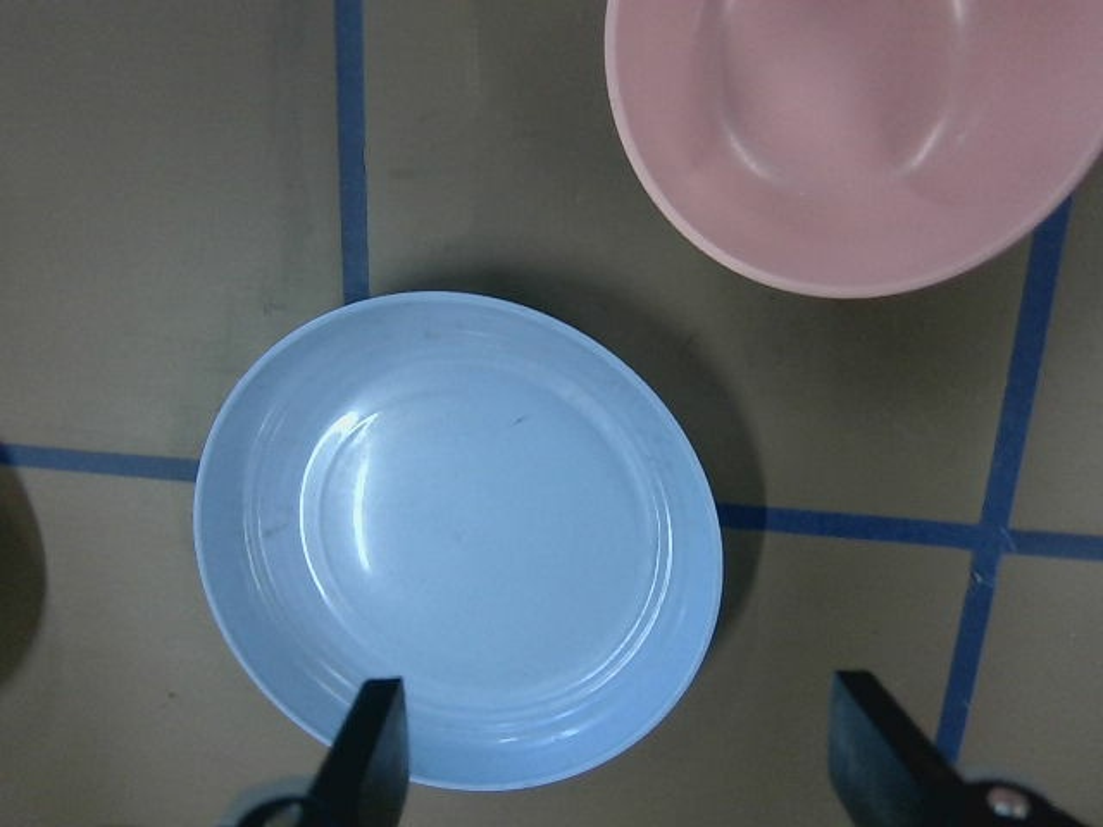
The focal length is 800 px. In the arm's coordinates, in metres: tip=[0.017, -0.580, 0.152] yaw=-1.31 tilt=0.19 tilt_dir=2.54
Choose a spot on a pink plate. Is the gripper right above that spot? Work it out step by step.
Pink plate: at (845, 147)
Where the gripper would land: (642, 489)
Error right in the image: about 0.065 m
Error up in the image: about 0.119 m
Image right, in the arm's axes = (cos(yaw), sin(yaw)) = (cos(-1.31), sin(-1.31)) = (0.258, -0.966)
Image up, in the arm's axes = (-sin(yaw), cos(yaw)) = (0.966, 0.258)
Move = error right * image right + error up * image up = 0.065 * (0.258, -0.966) + 0.119 * (0.966, 0.258) = (0.132, -0.032) m
Goal = tip + move = (0.017, -0.580) + (0.132, -0.032) = (0.149, -0.612) m
Distance to move = sqrt(0.132^2 + (-0.032)^2) = 0.136 m
Lined up (within 0.02 m)? 0.136 >= 0.02, so no
